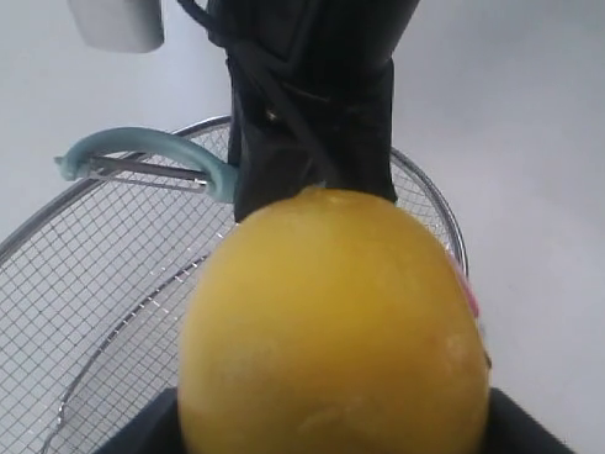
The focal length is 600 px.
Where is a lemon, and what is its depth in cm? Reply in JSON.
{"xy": [332, 371], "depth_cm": 8.9}
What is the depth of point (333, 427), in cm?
8.9
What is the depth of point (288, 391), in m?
0.089
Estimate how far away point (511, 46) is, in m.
0.503
